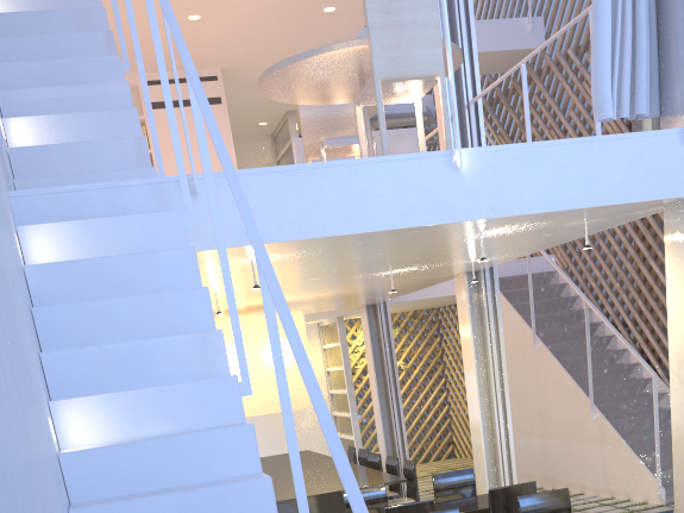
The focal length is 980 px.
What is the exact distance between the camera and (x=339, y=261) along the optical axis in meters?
3.42

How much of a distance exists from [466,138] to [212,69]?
7.35ft

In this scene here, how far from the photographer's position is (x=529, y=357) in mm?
6304

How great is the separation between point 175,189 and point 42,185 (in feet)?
1.62

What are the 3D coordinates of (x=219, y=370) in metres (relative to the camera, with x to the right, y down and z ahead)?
(-0.26, 0.22, 2.17)

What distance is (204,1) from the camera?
5562 millimetres

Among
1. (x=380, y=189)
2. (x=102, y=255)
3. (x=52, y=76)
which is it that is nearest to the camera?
(x=102, y=255)

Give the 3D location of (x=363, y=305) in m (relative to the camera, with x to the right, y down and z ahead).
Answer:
(0.13, 0.28, 6.54)

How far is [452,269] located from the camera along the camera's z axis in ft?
14.8

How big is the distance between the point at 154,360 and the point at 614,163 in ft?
4.63

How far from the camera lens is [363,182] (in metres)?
2.75

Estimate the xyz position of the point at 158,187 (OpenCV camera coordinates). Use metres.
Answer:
(-0.43, -0.14, 2.64)

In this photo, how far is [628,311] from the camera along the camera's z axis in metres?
6.37

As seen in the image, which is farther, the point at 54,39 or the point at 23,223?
the point at 54,39

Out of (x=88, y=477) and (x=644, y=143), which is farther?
(x=644, y=143)

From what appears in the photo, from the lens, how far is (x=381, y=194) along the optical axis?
9.06 ft

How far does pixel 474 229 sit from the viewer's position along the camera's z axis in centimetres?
302

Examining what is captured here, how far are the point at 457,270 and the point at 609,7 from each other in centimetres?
171

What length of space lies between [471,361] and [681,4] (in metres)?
2.04

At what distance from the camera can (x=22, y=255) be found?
245cm

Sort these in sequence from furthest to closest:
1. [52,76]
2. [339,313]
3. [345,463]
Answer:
[339,313]
[52,76]
[345,463]

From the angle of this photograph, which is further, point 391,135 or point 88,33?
point 391,135

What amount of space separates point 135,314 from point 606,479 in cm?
393
